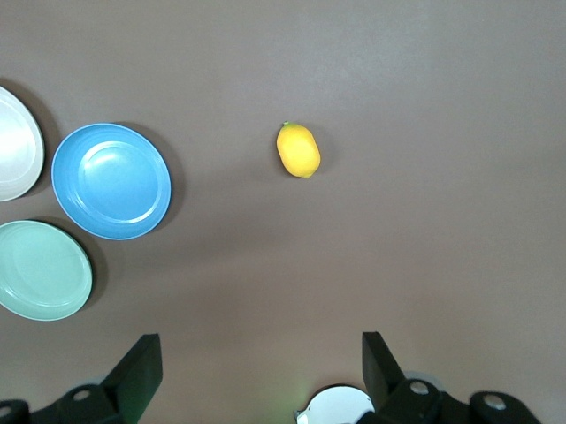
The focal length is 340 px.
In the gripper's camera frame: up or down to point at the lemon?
Up
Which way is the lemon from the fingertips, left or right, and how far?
Right 1.3 inches
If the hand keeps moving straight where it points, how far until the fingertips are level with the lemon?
13.8 inches
